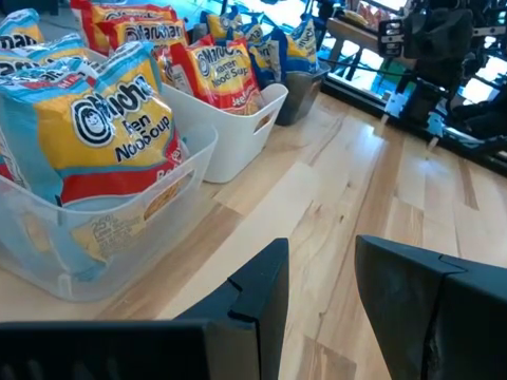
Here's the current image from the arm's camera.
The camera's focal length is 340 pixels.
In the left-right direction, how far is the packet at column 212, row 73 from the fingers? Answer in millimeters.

Left by 85mm.

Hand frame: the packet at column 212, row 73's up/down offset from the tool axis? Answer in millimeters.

Up by 52mm.

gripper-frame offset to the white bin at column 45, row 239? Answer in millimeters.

Left by 138mm, down by 28mm, forward by 62mm.

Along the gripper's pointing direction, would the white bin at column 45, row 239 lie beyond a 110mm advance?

No.

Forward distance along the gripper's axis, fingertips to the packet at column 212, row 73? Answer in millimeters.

250mm.

